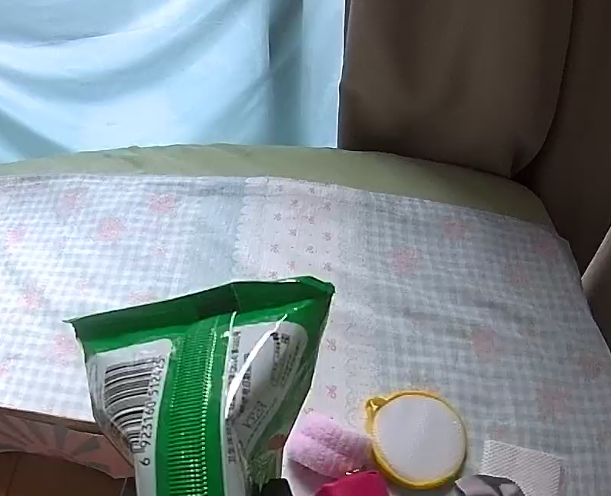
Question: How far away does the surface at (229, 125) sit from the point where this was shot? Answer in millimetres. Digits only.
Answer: 955

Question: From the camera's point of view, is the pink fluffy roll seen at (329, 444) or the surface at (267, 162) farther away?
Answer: surface at (267, 162)

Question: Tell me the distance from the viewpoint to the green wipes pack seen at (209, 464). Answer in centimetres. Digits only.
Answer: 8.2

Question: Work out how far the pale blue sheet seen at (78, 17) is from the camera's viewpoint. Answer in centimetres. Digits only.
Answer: 75.8

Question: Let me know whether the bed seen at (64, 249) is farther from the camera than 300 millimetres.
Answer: Yes.

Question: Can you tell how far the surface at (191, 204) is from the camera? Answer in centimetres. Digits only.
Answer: 64.1

